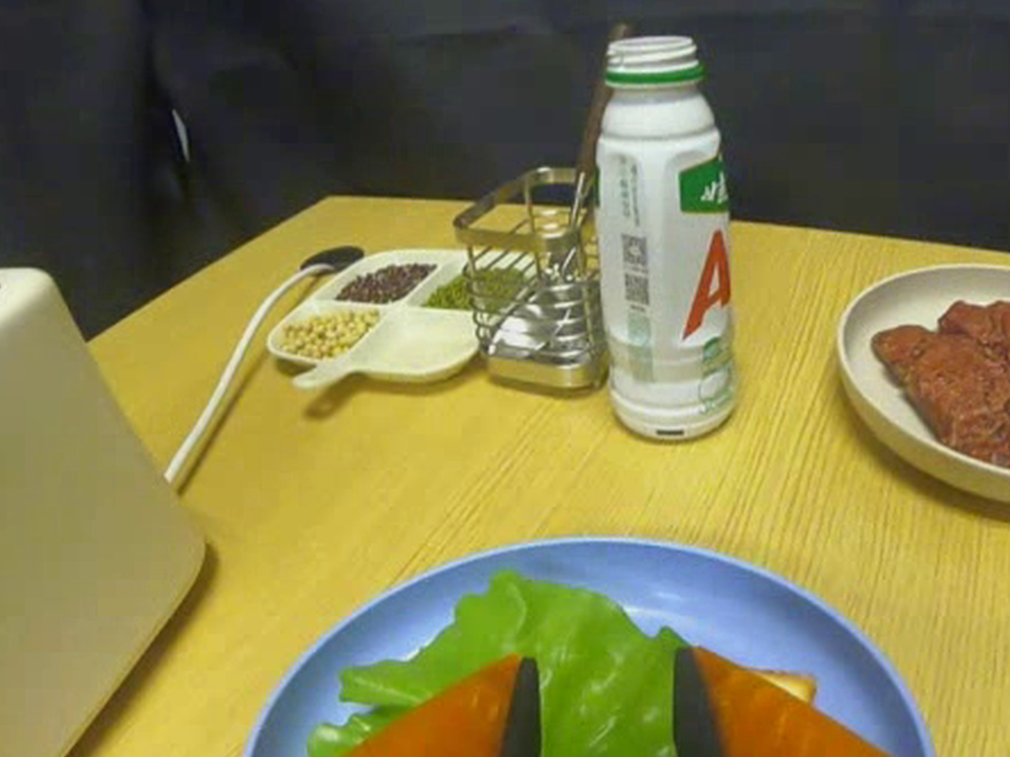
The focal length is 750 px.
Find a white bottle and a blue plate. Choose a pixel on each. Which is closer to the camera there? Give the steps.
White bottle: at (667, 198), depth ~ 29.0 cm
Blue plate: at (688, 589), depth ~ 24.9 cm
Depths: 24.9 < 29.0
Closer to the camera: blue plate
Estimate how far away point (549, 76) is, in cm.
64.9
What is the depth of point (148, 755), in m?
0.204
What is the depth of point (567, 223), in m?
0.366
